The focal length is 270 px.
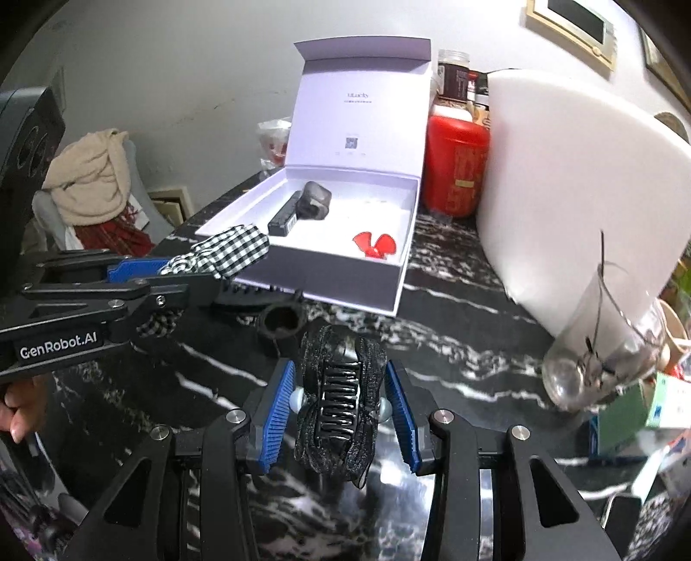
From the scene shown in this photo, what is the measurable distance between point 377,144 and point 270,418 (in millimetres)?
391

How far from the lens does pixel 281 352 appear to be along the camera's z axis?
20.4 cm

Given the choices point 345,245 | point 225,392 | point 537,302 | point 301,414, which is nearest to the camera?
point 301,414

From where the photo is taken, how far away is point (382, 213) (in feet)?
1.250

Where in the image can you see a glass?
(605, 345)

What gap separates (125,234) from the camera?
2.163 feet

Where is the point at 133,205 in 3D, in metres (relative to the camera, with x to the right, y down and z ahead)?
(-0.728, -0.311, 0.683)

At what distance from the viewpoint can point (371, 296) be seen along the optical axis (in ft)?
0.780

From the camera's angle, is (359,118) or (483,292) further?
(359,118)

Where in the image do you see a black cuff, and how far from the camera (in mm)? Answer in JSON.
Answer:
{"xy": [279, 325], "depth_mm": 220}

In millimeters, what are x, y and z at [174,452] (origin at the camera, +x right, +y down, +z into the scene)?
(-50, 48, 58)

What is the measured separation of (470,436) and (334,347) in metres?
0.065

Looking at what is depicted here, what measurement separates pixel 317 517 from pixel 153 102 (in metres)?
1.160

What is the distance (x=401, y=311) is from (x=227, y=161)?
74.0 centimetres

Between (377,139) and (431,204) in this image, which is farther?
(431,204)

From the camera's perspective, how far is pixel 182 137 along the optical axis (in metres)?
0.671

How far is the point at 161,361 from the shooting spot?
0.204m

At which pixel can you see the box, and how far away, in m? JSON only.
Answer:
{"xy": [346, 276], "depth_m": 0.230}

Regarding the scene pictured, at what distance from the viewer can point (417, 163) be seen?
34.6 centimetres

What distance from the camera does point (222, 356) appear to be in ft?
0.697
